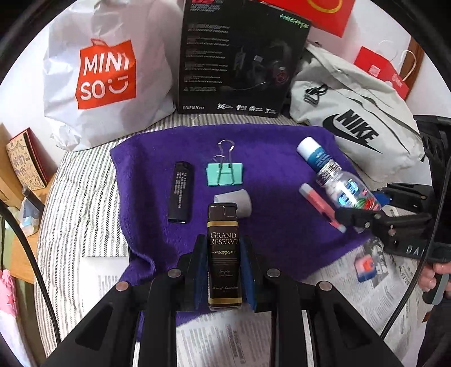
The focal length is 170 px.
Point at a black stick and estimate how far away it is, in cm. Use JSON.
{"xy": [181, 196], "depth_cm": 18.3}
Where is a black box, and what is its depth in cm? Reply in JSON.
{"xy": [240, 56], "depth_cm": 21.3}
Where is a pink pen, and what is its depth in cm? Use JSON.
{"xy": [316, 202], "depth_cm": 20.6}
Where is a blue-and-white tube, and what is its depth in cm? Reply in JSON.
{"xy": [314, 155], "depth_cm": 23.5}
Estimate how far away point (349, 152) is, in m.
0.290
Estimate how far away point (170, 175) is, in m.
0.204
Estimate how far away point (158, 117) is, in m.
0.262
